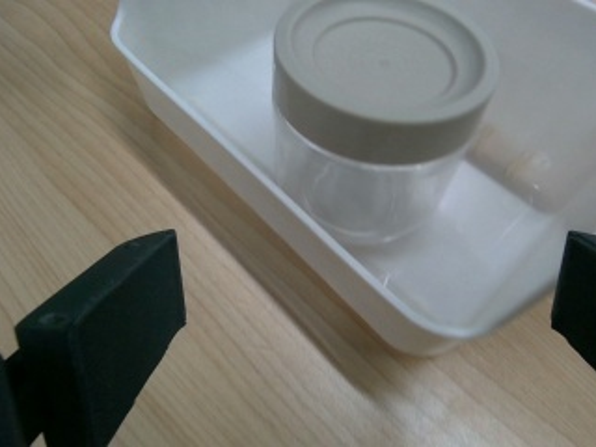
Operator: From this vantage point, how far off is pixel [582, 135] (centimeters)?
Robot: around 18.0 cm
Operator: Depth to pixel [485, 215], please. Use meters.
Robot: around 0.206 m
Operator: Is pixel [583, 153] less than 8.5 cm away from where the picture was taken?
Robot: no
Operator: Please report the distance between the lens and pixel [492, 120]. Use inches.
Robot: around 8.3 in
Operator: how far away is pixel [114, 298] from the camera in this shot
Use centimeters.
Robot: around 6.9 cm
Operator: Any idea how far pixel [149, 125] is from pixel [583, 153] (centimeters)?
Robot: around 23.0 cm
